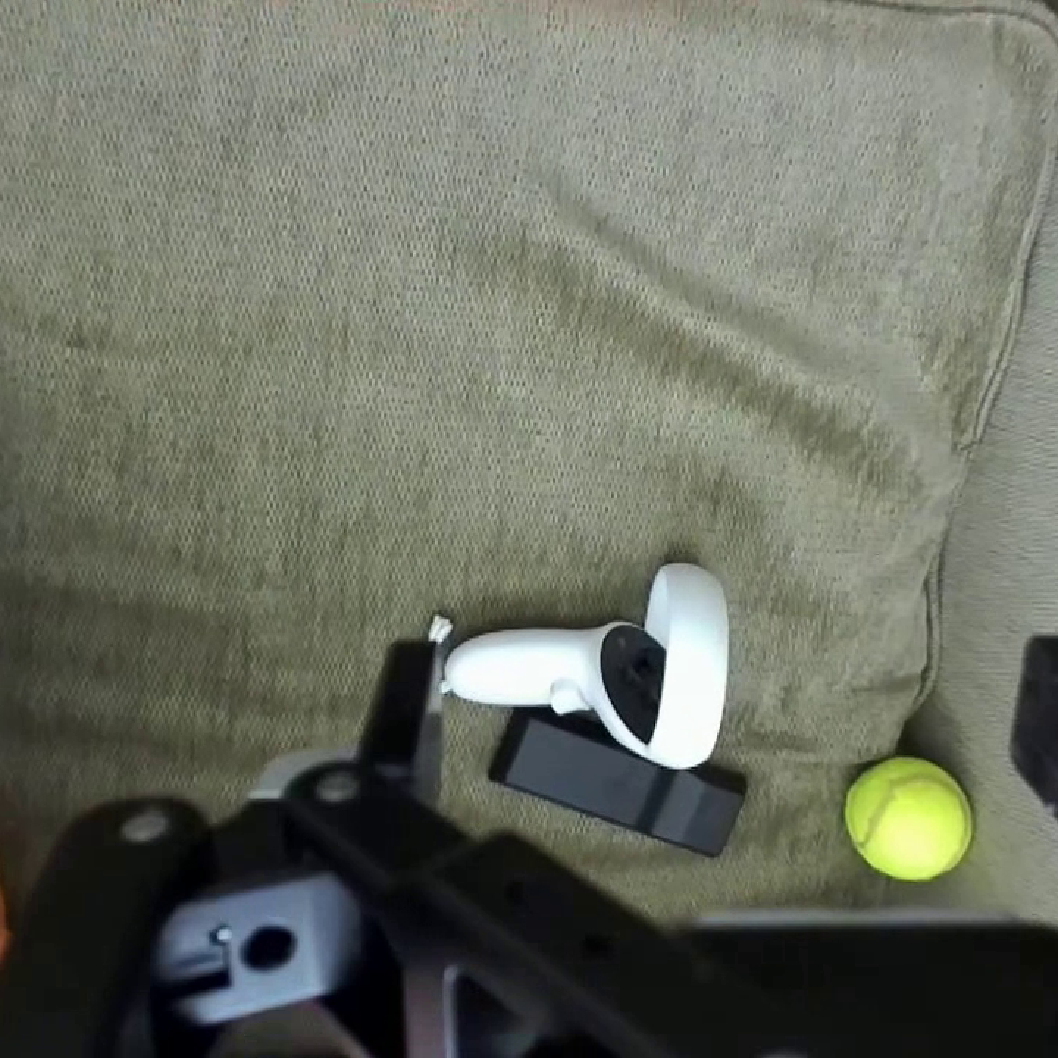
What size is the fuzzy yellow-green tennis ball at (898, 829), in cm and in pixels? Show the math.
Real size ≈ 6.1 cm
Edge pixels: (867, 861), (950, 778)
Size in pixels = √((950 − 867)² + (861 − 778)²) = 117 px
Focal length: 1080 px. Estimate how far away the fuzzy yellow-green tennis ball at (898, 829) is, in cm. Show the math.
Distance from the camera = focal length × real size ÷ size in pixels = 1080 × 6.1 ÷ 117 = 56.3 cm
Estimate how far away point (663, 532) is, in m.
0.525
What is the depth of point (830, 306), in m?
0.509
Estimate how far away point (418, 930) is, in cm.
9.3
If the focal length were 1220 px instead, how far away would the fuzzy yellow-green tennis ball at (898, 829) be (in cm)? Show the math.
Distance from the camera = focal length × real size ÷ size in pixels = 1220 × 6.1 ÷ 117 = 63.6 cm
